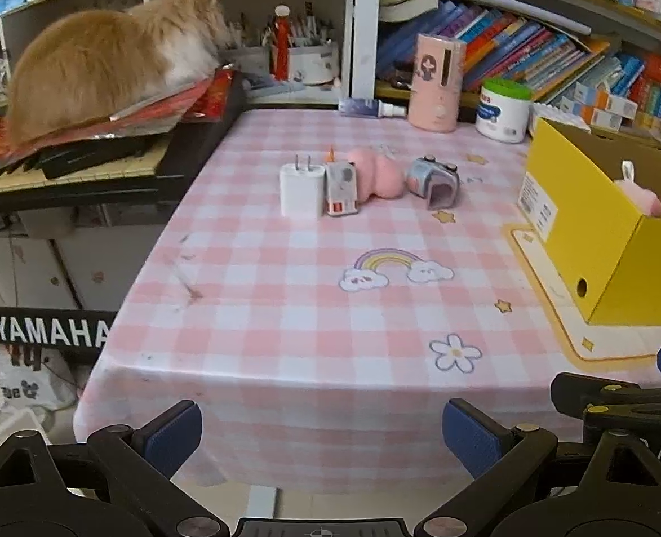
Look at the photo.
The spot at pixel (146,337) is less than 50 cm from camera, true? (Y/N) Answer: Y
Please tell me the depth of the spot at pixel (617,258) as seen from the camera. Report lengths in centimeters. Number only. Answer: 28.6
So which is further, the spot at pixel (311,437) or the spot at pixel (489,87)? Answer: spot at pixel (489,87)
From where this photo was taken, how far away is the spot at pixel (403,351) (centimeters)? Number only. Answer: 30.3
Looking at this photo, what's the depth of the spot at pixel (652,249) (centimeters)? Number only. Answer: 27.4
